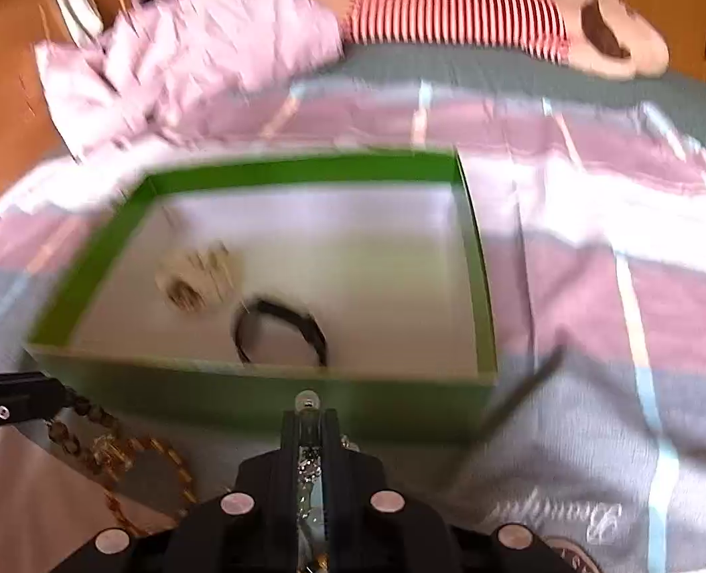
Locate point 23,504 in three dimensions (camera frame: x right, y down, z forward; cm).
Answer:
(-22.9, 15.1, 19.0)

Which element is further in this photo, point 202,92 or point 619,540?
point 202,92

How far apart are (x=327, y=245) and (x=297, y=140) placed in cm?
22.5

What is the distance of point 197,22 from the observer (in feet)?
1.958

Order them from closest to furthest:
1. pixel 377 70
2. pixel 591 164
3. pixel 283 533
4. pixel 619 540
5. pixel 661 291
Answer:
1. pixel 283 533
2. pixel 619 540
3. pixel 661 291
4. pixel 591 164
5. pixel 377 70

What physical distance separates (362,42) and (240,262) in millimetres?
809

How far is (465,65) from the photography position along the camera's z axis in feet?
2.354

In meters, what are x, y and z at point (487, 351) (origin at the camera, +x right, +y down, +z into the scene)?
(0.065, 0.030, 0.190)

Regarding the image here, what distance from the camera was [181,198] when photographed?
358 millimetres

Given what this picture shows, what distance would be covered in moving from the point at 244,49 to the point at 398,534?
0.728 metres

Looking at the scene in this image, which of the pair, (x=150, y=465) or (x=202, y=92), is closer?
(x=150, y=465)

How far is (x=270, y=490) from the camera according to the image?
78mm

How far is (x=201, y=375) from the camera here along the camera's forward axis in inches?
7.35

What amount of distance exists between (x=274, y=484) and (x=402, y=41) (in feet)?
3.377

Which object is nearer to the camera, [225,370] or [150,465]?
[225,370]

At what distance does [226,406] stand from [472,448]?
0.452 ft

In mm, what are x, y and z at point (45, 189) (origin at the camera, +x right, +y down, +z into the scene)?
(-442, -154, 468)

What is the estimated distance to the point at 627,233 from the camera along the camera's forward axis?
333mm

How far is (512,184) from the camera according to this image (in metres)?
0.395

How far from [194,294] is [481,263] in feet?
0.664

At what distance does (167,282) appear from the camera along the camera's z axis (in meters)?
0.284

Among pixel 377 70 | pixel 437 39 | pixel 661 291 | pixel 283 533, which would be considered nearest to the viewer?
pixel 283 533

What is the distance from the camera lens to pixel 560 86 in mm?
636
